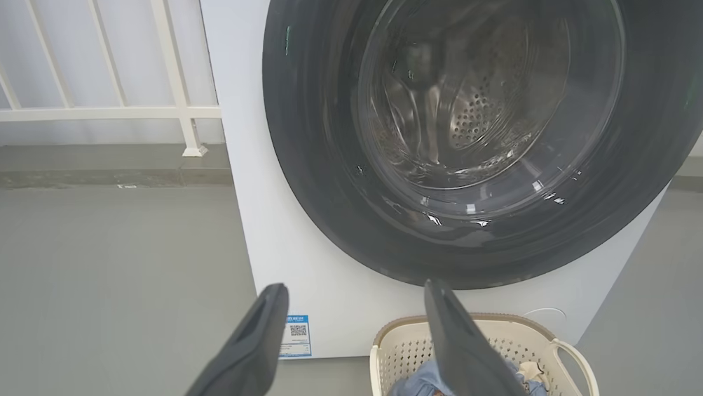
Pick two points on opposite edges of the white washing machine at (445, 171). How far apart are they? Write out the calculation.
Physical span ≈ 50.7 cm
Endpoints: (233, 171), (675, 171)
Span in pixels = 675 − 233 = 442 px
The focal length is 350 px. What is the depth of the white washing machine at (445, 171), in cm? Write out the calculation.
Depth = focal length × physical span ÷ span in pixels = 350 × 50.7 ÷ 442 = 40.1 cm
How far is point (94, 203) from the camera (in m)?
1.055
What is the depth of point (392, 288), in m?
0.520
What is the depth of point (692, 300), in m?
0.782
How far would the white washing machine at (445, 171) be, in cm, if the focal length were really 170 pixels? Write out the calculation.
Depth = focal length × physical span ÷ span in pixels = 170 × 50.7 ÷ 442 = 19.5 cm
